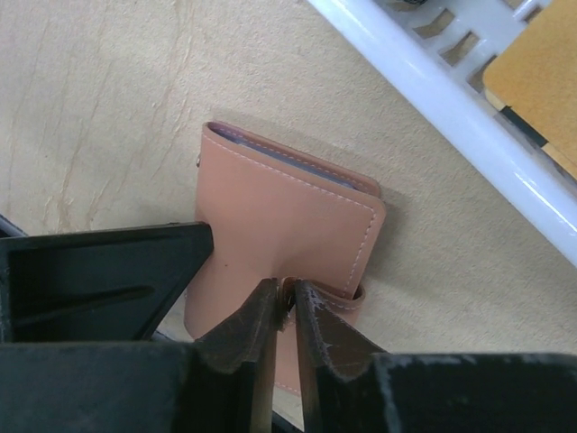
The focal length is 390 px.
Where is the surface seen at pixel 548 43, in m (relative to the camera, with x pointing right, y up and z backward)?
(0.054, 0.036, -0.080)

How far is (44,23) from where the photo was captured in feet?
0.603

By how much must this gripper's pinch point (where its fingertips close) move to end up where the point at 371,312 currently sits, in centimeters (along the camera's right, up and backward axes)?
(3.6, -1.2, -1.6)

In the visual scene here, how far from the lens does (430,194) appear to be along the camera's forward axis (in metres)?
0.134

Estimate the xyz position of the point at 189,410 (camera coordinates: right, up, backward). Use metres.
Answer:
(-0.009, -0.018, -0.035)

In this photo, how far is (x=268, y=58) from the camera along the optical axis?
14.2 centimetres

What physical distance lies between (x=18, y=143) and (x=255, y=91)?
16.8cm

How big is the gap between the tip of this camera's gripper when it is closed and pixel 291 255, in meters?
0.014

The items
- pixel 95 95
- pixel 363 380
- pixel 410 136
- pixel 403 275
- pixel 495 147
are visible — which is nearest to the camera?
pixel 363 380

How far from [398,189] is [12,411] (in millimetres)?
127

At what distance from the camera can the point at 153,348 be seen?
0.111 feet

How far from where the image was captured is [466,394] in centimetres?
3.1

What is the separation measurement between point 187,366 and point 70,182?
223mm

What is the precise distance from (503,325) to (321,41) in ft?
0.390

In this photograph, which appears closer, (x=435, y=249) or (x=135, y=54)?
(x=435, y=249)

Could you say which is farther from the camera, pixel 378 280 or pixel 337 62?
pixel 378 280

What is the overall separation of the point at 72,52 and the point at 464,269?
19.5cm

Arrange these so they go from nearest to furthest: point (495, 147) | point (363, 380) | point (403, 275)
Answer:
point (363, 380), point (495, 147), point (403, 275)

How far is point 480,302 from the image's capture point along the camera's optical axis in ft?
0.462

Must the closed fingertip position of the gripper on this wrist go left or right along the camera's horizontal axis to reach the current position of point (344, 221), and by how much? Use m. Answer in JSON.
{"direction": "right", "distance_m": 0.020}

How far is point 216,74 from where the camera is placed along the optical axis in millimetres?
153

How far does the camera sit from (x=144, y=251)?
0.145 metres

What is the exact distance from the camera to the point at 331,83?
0.135 meters

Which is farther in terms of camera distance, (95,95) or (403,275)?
(95,95)

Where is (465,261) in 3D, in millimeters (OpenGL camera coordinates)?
(63, -16, -137)

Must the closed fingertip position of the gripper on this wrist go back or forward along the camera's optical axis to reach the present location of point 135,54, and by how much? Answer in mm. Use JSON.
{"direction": "forward", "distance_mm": 20}
